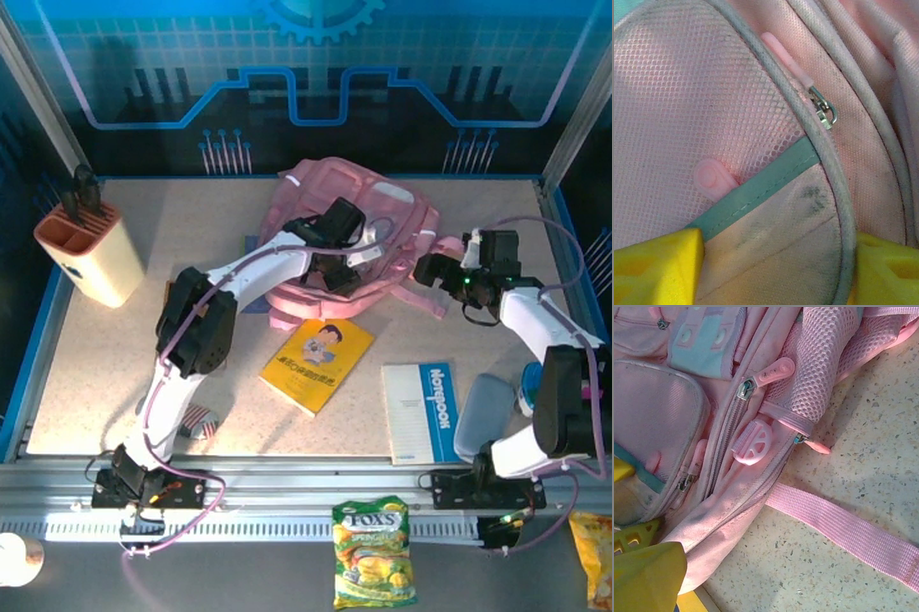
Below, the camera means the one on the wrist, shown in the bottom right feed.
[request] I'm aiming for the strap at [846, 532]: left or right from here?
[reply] Going by the photo, right.
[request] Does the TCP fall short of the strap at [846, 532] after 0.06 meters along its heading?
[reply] yes
